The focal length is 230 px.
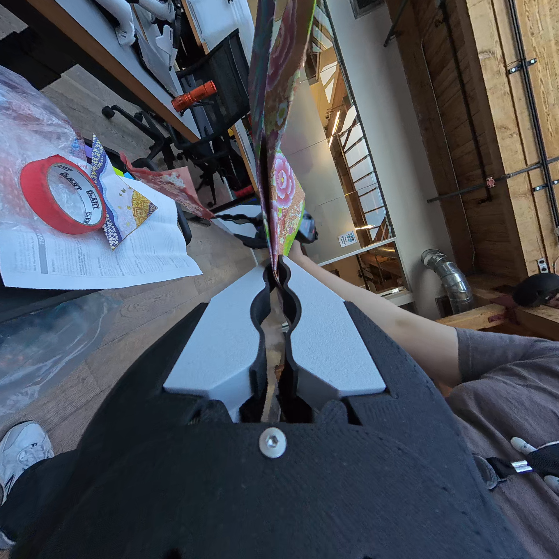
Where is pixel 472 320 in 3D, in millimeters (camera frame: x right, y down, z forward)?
(2255, 477, 2737)

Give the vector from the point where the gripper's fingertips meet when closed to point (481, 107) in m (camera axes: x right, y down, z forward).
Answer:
(2.142, -1.812, 2.335)

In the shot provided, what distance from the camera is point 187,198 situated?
0.386 metres

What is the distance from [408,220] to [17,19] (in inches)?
171.23

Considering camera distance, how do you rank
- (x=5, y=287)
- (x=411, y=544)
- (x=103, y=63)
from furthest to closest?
1. (x=103, y=63)
2. (x=5, y=287)
3. (x=411, y=544)

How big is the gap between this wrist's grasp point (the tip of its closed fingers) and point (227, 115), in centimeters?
176.7

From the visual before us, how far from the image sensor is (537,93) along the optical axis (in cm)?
231.5

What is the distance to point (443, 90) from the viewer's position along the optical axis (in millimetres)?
3276

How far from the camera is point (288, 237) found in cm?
14.4

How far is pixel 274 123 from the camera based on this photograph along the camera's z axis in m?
0.089

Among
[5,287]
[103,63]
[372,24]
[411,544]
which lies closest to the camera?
[411,544]

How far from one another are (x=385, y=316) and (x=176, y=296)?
4.959ft

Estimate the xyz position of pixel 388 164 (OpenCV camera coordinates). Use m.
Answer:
(1.736, -1.828, 3.734)

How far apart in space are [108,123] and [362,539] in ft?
7.237

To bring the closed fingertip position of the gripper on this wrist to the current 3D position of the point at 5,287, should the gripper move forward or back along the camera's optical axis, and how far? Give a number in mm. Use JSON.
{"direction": "forward", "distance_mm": 87}

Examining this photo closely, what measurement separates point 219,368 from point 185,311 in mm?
1767

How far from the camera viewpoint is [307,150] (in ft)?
12.797

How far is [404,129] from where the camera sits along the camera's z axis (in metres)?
3.620

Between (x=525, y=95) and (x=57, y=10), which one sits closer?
(x=57, y=10)

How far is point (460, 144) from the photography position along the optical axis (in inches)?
130.96

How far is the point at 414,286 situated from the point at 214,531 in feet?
15.152

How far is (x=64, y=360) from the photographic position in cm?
45.9

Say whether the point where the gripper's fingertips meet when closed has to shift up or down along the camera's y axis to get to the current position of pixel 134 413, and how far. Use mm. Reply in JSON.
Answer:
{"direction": "down", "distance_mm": 48}

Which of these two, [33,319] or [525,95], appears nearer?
[33,319]

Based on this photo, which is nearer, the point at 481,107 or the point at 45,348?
the point at 45,348

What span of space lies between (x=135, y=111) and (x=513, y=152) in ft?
11.962

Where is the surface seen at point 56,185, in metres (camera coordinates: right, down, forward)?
(-0.291, -0.122, 0.306)
